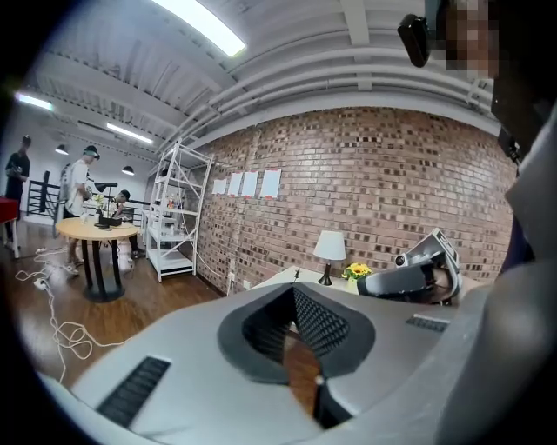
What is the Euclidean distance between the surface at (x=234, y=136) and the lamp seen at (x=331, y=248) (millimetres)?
Roughly 2007 mm.
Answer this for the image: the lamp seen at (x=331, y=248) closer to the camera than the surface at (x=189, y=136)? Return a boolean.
True
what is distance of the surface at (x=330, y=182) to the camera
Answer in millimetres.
Around 1046 mm.
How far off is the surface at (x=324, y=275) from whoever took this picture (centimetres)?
82.4 cm or so.
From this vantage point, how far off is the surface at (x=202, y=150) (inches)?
84.8 in or so.
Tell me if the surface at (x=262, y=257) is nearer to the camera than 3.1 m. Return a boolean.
True
